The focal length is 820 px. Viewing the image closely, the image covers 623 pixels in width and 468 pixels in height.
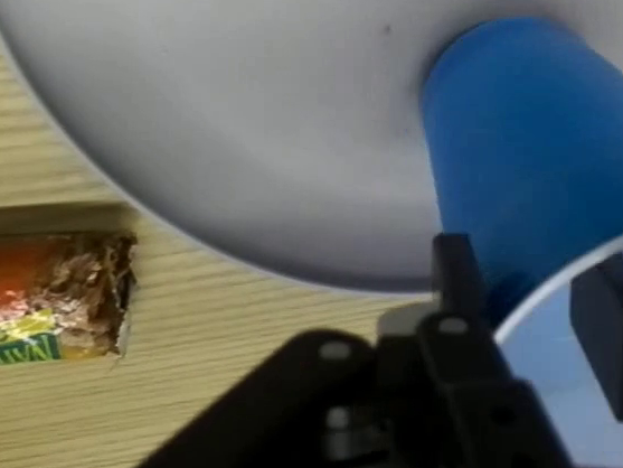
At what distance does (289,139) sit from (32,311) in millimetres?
97

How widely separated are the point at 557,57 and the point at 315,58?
0.076 metres

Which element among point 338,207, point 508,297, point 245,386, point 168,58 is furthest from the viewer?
point 338,207

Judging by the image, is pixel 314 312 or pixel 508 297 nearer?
pixel 508 297

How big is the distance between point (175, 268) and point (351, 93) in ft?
0.293

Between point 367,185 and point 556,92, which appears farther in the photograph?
point 367,185

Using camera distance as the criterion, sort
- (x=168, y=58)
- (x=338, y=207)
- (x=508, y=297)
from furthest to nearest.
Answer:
(x=338, y=207) > (x=168, y=58) > (x=508, y=297)

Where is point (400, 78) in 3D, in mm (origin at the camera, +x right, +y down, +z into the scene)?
(28, -49, 256)

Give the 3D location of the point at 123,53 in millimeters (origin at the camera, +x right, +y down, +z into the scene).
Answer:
(-55, -54, 246)

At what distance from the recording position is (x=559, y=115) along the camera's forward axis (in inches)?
7.05

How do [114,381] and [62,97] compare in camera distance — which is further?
[114,381]

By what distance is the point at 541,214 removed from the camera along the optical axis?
0.510ft

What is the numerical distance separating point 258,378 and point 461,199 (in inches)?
3.42

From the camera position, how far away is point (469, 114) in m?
0.209

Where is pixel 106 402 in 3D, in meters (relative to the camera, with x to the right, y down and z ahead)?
(-0.077, 0.064, 0.322)

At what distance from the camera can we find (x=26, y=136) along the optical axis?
0.866ft

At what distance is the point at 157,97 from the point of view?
0.254 meters

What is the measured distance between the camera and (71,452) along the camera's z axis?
0.335 meters

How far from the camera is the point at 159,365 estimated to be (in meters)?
0.315

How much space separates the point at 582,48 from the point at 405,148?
67mm

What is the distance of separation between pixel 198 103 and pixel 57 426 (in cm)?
14.8

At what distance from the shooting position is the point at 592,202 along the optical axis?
0.150 m

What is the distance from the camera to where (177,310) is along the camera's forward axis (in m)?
0.302
